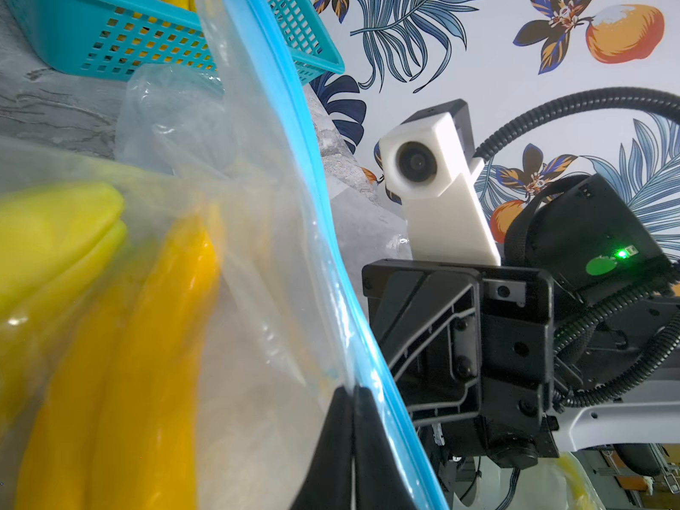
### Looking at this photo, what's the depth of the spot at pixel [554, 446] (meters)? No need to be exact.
~0.29 meters

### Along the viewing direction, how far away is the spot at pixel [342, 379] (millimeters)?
~90 millimeters

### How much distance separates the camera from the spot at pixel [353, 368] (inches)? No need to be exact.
~4 inches

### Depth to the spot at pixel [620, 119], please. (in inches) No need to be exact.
~16 inches

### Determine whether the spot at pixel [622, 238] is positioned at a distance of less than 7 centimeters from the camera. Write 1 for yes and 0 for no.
0

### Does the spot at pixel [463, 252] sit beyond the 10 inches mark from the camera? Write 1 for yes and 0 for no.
0

